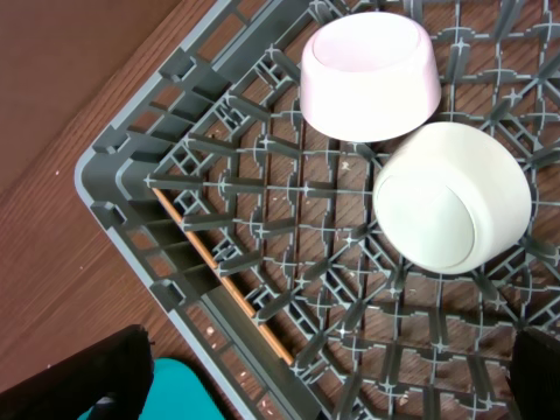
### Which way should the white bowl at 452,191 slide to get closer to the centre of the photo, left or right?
left

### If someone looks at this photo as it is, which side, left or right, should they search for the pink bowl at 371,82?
right

